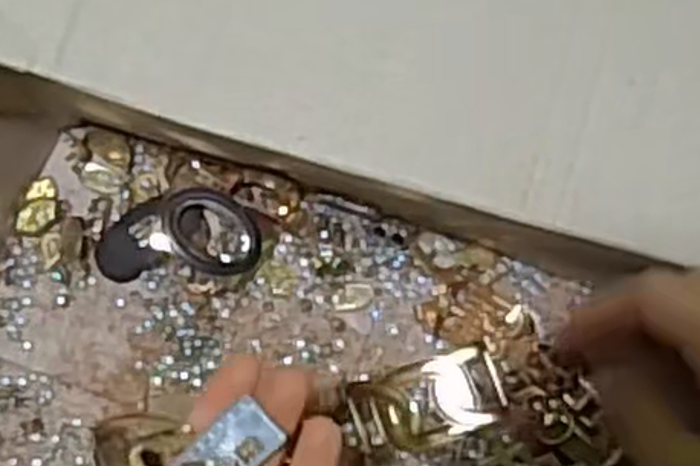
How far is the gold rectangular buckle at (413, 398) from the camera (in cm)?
43.0
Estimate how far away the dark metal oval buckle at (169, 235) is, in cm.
44.4
